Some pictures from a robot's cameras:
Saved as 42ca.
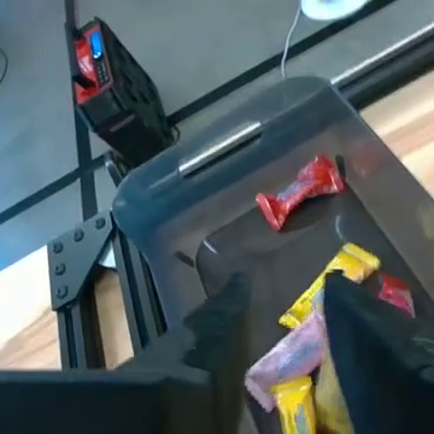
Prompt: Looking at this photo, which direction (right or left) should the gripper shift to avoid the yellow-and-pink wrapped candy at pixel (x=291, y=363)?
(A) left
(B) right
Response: (A) left

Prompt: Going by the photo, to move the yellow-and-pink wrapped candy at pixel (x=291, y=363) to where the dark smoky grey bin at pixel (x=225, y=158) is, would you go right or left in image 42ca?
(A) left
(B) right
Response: (A) left

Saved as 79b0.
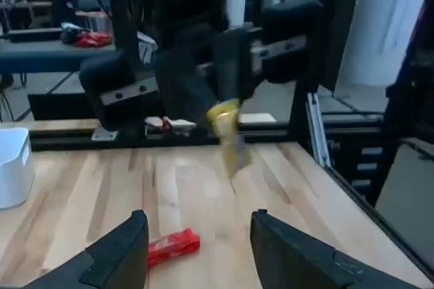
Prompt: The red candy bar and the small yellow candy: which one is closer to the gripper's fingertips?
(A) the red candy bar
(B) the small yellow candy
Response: (B) the small yellow candy

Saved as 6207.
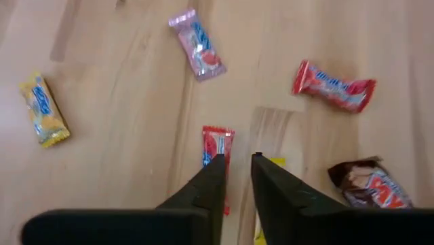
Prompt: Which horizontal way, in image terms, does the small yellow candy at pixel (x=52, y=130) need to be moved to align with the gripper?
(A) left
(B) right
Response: (B) right

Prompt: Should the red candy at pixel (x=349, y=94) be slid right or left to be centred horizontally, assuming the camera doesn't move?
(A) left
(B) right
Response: (A) left

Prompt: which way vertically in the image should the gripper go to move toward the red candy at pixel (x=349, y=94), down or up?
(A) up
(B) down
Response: (A) up

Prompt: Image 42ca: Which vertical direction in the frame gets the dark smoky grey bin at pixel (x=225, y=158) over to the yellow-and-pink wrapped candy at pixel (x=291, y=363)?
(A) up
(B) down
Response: (B) down

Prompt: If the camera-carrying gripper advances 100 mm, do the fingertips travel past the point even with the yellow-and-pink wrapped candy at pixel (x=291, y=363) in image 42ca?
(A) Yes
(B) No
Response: (A) Yes

